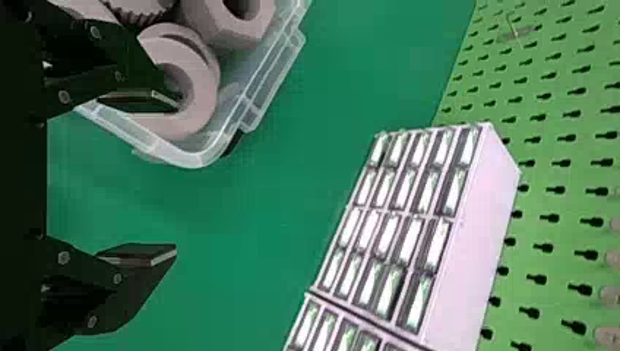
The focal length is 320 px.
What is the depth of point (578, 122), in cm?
53.0
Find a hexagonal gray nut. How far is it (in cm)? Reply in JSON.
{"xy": [231, 22], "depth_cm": 34.7}
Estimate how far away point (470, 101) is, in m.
0.716
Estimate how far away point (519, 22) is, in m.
0.734
